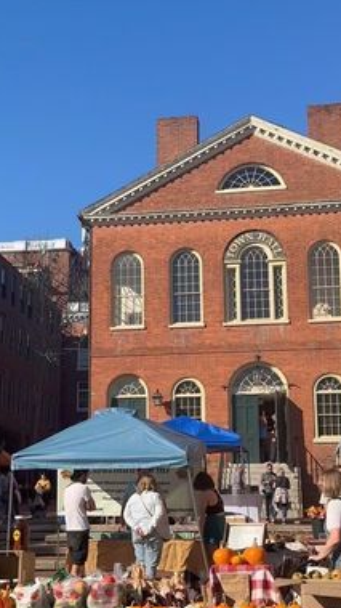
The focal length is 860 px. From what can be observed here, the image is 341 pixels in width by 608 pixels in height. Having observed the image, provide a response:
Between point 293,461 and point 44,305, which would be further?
point 44,305

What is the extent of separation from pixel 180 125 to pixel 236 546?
2268 cm

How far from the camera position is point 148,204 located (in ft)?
99.4

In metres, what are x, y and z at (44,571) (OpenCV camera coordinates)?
(-2.32, 4.91, 15.49)

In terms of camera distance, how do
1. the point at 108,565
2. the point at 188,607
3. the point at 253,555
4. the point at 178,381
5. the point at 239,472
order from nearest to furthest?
the point at 188,607
the point at 253,555
the point at 108,565
the point at 239,472
the point at 178,381

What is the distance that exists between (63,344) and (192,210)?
3365 cm

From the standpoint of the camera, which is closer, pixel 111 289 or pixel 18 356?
pixel 111 289

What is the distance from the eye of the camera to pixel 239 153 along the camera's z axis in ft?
99.2

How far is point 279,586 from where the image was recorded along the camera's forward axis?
24.9ft

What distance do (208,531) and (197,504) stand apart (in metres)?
0.46

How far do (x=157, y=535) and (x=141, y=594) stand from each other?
11.9ft

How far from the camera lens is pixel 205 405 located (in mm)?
28482

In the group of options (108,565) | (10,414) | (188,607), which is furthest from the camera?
(10,414)

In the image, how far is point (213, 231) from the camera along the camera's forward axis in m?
29.7

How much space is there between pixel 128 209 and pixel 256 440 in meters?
9.21

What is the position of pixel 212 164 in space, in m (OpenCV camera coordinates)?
(1.45, -4.87, 30.29)

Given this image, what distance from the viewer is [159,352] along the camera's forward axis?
29.0m

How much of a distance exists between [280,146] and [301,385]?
8341 millimetres

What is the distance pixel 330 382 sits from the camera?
28.0 meters

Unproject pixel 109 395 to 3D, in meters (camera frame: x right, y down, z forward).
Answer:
(-2.09, 3.13, 29.21)

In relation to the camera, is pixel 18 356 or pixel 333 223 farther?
pixel 18 356

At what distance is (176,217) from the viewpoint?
98.2 feet

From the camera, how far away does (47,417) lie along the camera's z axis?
197 feet
